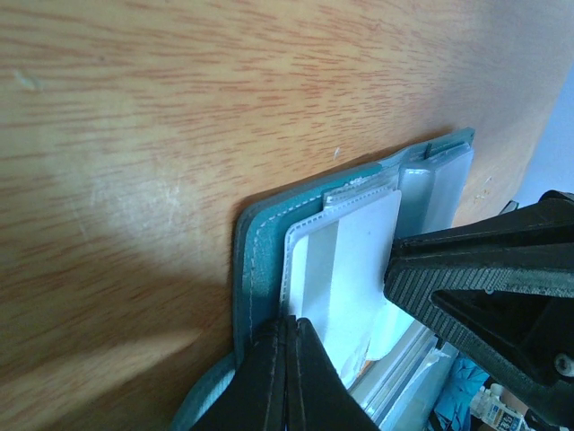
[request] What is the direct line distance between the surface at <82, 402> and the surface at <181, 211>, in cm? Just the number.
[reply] 3.8
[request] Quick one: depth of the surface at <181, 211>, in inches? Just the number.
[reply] 2.5
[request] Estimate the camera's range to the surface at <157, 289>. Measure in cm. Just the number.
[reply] 6.5
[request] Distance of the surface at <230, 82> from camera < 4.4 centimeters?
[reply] no
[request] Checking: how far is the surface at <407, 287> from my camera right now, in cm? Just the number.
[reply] 12.1
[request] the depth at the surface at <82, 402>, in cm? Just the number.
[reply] 6.1
